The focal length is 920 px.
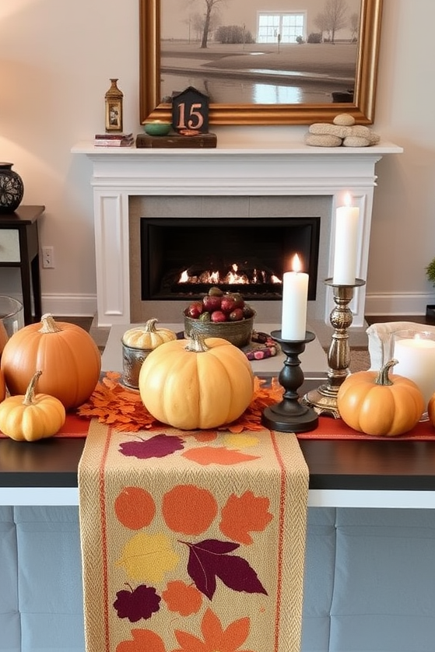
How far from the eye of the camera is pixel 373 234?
208 inches

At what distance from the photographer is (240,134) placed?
5130 millimetres

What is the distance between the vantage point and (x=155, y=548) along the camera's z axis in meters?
1.45

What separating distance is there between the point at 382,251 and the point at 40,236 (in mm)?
1932

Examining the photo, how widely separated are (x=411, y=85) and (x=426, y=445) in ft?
12.7

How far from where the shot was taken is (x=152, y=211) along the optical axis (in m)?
4.98

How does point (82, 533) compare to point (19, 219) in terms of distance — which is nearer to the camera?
point (82, 533)

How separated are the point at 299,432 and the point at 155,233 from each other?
11.9ft

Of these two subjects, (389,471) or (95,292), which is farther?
(95,292)

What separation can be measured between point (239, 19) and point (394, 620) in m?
3.88

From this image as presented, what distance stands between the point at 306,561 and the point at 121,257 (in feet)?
11.2

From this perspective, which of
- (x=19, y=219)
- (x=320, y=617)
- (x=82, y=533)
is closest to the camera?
(x=82, y=533)

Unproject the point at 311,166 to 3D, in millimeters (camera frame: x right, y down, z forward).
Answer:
(488, -828, 4911)

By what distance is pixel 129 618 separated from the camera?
4.87 ft

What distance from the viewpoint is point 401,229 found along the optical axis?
527 cm

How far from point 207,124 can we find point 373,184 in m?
0.94

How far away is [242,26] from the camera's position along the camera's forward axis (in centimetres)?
501

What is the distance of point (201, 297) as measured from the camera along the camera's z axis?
508cm

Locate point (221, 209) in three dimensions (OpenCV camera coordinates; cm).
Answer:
(2, -62, 502)

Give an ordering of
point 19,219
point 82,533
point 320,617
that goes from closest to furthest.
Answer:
1. point 82,533
2. point 320,617
3. point 19,219

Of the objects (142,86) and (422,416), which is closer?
(422,416)

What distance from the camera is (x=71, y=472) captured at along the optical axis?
1.40 metres

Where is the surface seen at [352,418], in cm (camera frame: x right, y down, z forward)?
(23, 16, 157)
